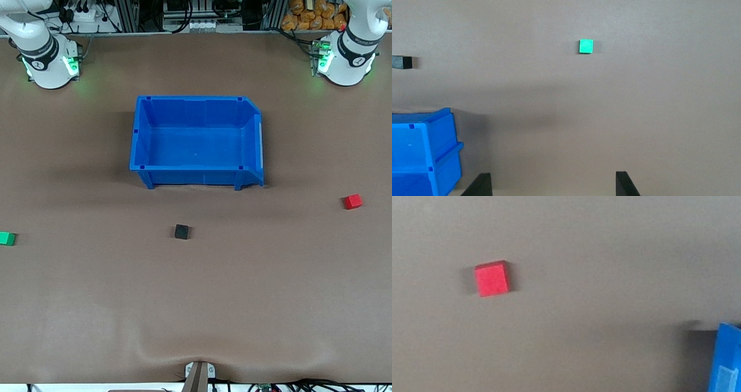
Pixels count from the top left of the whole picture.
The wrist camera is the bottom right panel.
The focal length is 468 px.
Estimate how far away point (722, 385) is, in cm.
54.3
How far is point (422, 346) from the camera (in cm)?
59.5
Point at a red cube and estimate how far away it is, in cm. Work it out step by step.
Pixel: (492, 278)
Edge pixels: (476, 281), (508, 276)
Apparent size = √((508 − 476)² + (281 − 276)²) = 32 px
Physical size ≈ 3.9 cm
Distance = focal length × physical size ÷ apparent size = 468 × 3.9 ÷ 32 = 57.0 cm
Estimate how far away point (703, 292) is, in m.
0.556
